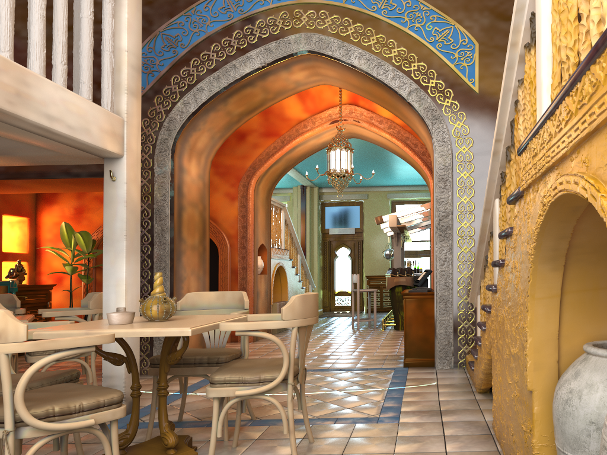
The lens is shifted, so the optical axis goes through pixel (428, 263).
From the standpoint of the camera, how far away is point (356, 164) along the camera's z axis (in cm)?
1437

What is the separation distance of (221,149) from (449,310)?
6310mm

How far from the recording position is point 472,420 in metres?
4.41

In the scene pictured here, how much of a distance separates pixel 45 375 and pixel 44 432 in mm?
1095

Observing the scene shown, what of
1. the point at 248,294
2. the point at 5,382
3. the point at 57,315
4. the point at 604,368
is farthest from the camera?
the point at 248,294

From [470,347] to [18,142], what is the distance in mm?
5383

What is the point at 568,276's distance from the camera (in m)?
2.53

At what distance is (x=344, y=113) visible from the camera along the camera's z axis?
32.9ft

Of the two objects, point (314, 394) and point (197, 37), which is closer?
point (314, 394)

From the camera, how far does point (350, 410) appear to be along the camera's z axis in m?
4.83

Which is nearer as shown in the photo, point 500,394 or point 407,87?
point 500,394

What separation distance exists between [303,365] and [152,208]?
4681mm

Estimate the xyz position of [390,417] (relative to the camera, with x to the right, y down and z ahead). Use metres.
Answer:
(-0.29, 1.39, 4.54)

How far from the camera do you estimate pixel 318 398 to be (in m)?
5.33

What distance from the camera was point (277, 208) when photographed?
1207 cm

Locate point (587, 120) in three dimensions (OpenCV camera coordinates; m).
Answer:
(0.51, -0.46, 1.62)

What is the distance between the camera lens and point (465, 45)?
275 inches

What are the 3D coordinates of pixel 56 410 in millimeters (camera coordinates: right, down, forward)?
(-1841, 739, 2535)

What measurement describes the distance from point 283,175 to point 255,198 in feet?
3.97

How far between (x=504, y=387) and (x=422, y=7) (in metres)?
5.65

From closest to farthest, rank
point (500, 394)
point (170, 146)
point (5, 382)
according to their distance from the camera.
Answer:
point (5, 382)
point (500, 394)
point (170, 146)

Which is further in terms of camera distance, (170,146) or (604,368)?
(170,146)

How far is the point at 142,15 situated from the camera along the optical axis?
700 cm
